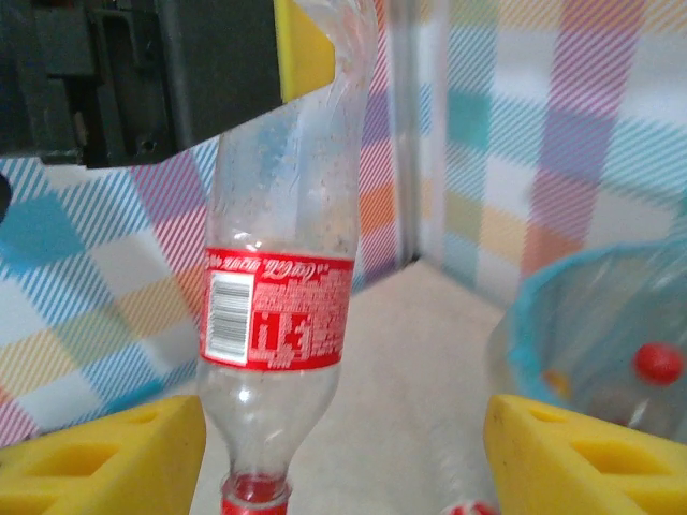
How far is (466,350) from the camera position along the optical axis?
663 millimetres

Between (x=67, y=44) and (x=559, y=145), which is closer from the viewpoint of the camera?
(x=67, y=44)

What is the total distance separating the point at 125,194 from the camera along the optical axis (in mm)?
552

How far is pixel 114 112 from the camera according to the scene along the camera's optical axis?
120 millimetres

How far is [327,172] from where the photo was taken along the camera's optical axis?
16.8 centimetres

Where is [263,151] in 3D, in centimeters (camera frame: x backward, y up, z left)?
(-16.1, 4.1, 2.9)

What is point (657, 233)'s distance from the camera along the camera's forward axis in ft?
1.613

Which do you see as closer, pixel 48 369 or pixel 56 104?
pixel 56 104

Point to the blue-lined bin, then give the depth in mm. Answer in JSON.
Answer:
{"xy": [585, 322], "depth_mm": 392}

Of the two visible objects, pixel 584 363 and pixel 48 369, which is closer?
pixel 584 363

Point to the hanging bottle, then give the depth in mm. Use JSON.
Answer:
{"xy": [279, 312], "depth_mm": 156}

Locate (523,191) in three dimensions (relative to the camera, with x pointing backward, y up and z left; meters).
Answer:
(-0.627, 0.101, -0.276)

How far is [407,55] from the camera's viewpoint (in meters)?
0.683

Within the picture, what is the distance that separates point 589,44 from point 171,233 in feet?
1.908

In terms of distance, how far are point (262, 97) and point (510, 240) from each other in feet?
2.067

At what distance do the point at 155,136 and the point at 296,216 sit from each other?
56mm

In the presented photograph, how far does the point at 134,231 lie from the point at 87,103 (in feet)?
1.663

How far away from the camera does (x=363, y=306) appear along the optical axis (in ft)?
2.545

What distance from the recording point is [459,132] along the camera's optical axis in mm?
681
